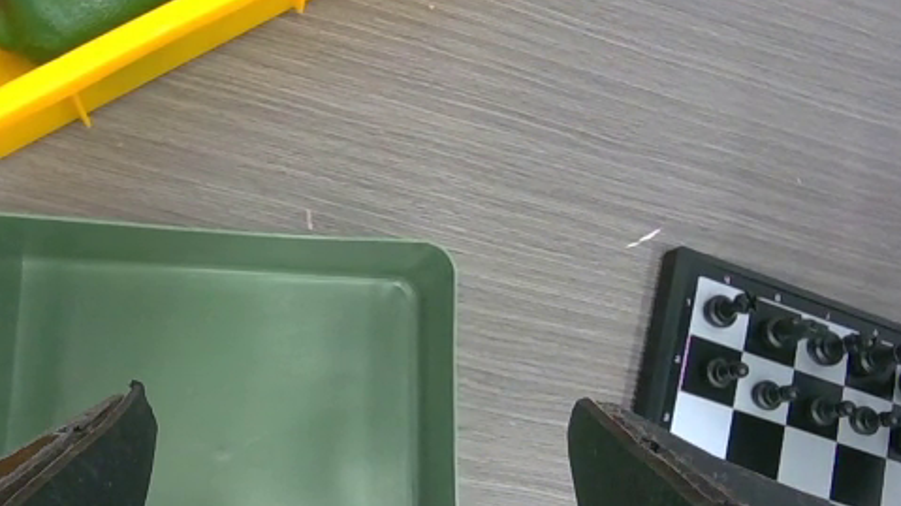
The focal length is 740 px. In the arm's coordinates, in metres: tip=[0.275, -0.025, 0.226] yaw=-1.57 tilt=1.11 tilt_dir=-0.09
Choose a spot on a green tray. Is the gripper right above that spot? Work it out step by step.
Green tray: pixel (294, 358)
Going straight down, the gripper lands at: (286, 462)
Offset right in the image: about 0.002 m
Offset up in the image: about 0.050 m
Image right, in the arm's axes = (cos(yaw), sin(yaw)) = (cos(-1.57), sin(-1.57)) = (0.001, -1.000)
Image up, in the arm's axes = (-sin(yaw), cos(yaw)) = (1.000, 0.001)
Move = offset right * image right + offset up * image up = 0.002 * (0.001, -1.000) + 0.050 * (1.000, 0.001) = (0.050, -0.002) m
New position = tip + move = (0.275, -0.025) + (0.050, -0.002) = (0.325, -0.027) m
Length of the move = sqrt(0.050^2 + (-0.002)^2) = 0.050 m
Lined up (within 0.02 m)? 0.050 >= 0.02, so no
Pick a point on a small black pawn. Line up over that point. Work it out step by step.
Small black pawn: pixel (725, 373)
Going straight down, the gripper lands at: (286, 462)
Offset right in the image: about 0.223 m
Offset up in the image: about 0.047 m
Image right, in the arm's axes = (cos(yaw), sin(yaw)) = (cos(-1.57), sin(-1.57)) = (0.001, -1.000)
Image up, in the arm's axes = (-sin(yaw), cos(yaw)) = (1.000, 0.001)
Move = offset right * image right + offset up * image up = 0.223 * (0.001, -1.000) + 0.047 * (1.000, 0.001) = (0.047, -0.223) m
New position = tip + move = (0.275, -0.025) + (0.047, -0.223) = (0.322, -0.248) m
Length of the move = sqrt(0.047^2 + (-0.223)^2) = 0.228 m
Already lined up (within 0.02 m)? 0.228 >= 0.02, so no
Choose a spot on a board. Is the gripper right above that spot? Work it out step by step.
Board: pixel (837, 463)
Going straight down, the gripper lands at: (286, 462)
Offset right in the image: about 0.289 m
Offset up in the image: about 0.002 m
Image right, in the arm's axes = (cos(yaw), sin(yaw)) = (cos(-1.57), sin(-1.57)) = (0.001, -1.000)
Image up, in the arm's axes = (-sin(yaw), cos(yaw)) = (1.000, 0.001)
Move = offset right * image right + offset up * image up = 0.289 * (0.001, -1.000) + 0.002 * (1.000, 0.001) = (0.002, -0.289) m
New position = tip + move = (0.275, -0.025) + (0.002, -0.289) = (0.277, -0.314) m
Length of the move = sqrt(0.002^2 + (-0.289)^2) = 0.289 m
Lined up (within 0.02 m)? 0.289 >= 0.02, so no
